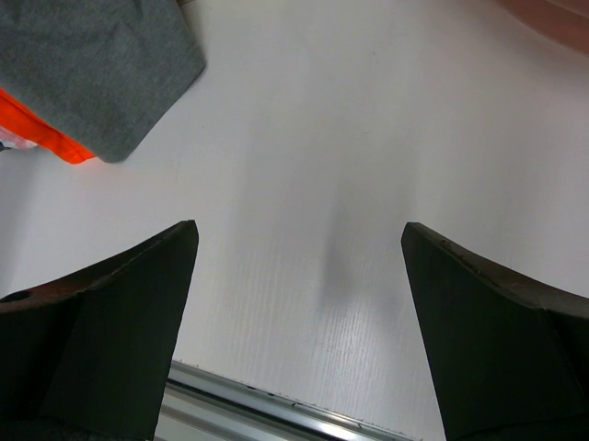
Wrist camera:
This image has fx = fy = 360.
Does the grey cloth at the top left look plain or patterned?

It looks plain, with a soft, slightly mottled fabric texture.

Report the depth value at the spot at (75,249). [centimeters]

39.6 cm

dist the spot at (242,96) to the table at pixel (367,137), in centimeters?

13.9 cm

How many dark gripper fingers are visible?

Two

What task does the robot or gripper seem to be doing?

Handling cloth or clothing

